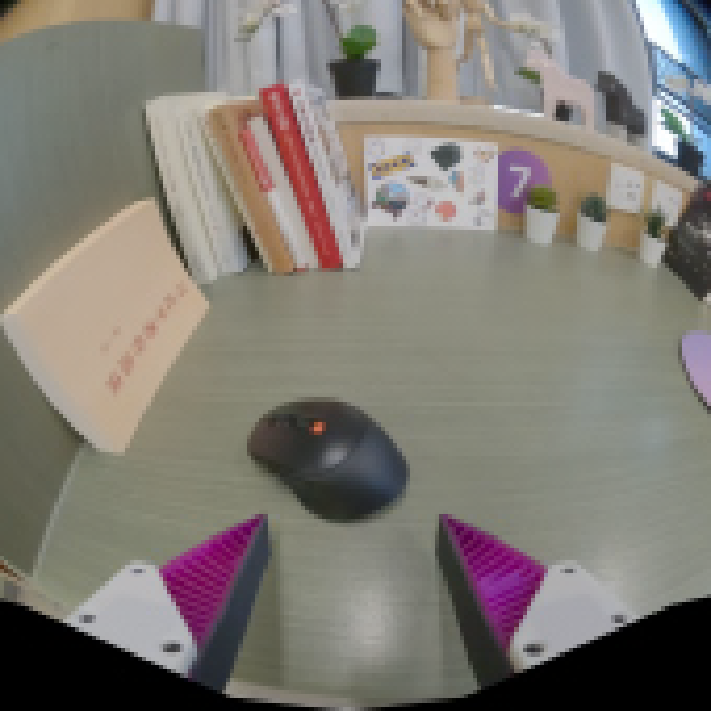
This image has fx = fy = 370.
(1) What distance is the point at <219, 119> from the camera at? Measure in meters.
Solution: roughly 0.321 m
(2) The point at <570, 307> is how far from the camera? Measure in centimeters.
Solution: roughly 37.8 cm
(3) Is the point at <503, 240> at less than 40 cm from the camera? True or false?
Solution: false
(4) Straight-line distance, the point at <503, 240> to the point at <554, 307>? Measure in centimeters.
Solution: roughly 19.1 cm
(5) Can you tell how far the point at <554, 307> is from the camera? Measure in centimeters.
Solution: roughly 37.6 cm
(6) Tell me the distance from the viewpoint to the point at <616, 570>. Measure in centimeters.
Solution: roughly 15.5 cm
